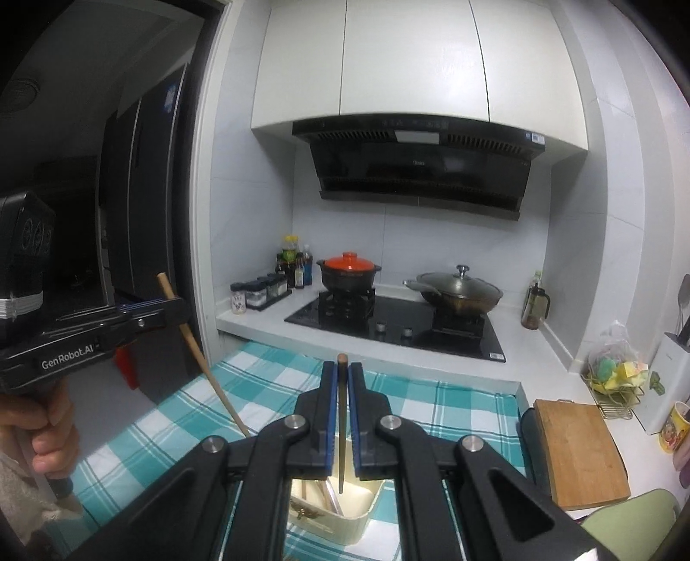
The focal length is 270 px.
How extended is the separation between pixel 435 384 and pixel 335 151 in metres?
0.912

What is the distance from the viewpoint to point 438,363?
687mm

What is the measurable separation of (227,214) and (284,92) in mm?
526

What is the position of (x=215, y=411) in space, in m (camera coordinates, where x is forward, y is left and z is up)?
(0.534, 0.293, -0.265)

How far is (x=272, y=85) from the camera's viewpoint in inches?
30.29

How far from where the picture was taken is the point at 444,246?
3.613ft

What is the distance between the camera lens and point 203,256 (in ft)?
2.615

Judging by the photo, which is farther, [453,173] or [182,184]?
[453,173]

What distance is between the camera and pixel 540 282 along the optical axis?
36.24 inches

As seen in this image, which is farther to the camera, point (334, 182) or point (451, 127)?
point (334, 182)

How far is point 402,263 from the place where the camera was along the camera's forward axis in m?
1.194

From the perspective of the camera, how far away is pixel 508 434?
0.472 meters

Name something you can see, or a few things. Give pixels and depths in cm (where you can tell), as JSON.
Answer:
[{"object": "light chopstick", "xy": [203, 358]}, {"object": "wooden cutting board", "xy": [578, 453]}, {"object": "dark chopstick", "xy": [342, 432]}, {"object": "orange-lidded pot", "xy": [349, 270], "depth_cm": 93.2}, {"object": "lidded wok", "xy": [462, 294], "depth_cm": 76.6}]

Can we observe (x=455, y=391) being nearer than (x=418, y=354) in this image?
Yes

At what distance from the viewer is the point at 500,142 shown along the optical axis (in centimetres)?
62.0

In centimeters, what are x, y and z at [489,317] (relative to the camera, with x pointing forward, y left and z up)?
(100.3, -63.4, -8.2)

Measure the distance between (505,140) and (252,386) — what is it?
103.6 centimetres

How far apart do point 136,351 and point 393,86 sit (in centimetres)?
180.5
